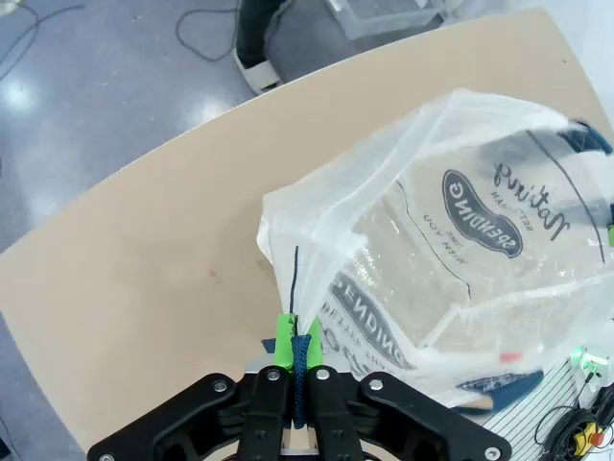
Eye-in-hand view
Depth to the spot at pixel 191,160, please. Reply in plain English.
The camera is separated from the spot at pixel 191,160 by 0.405 metres.
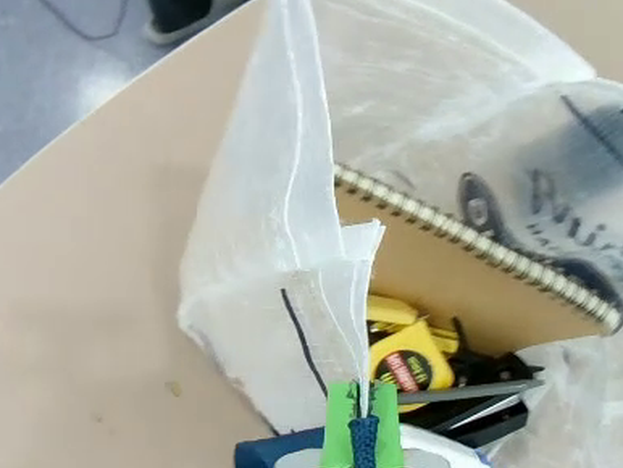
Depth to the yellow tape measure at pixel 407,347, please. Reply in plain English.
The camera is separated from the yellow tape measure at pixel 407,347 by 0.336 metres.
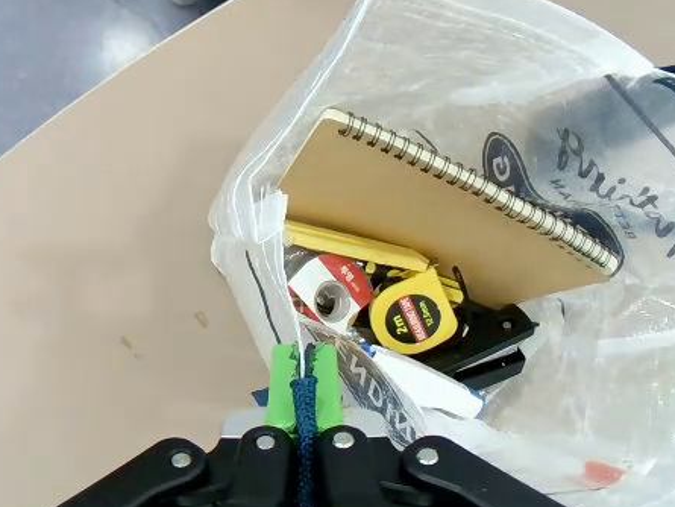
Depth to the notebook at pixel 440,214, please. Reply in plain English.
The camera is separated from the notebook at pixel 440,214 by 0.280 metres.
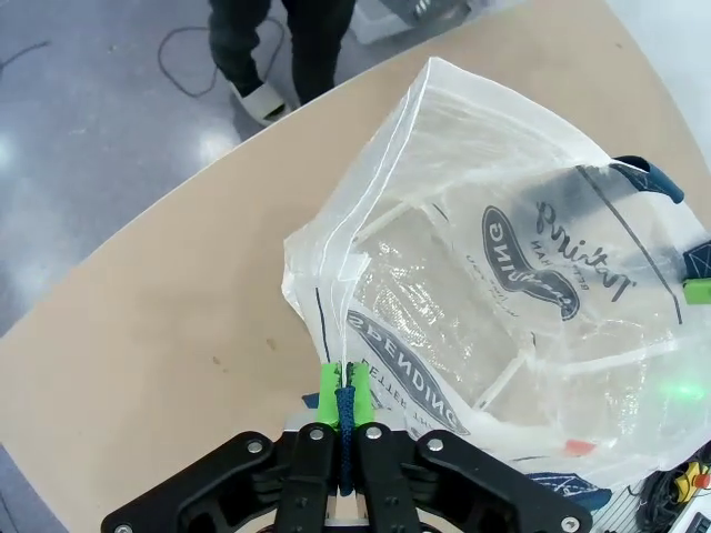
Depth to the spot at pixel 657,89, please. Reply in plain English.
The camera is separated from the spot at pixel 657,89 by 0.548 metres.
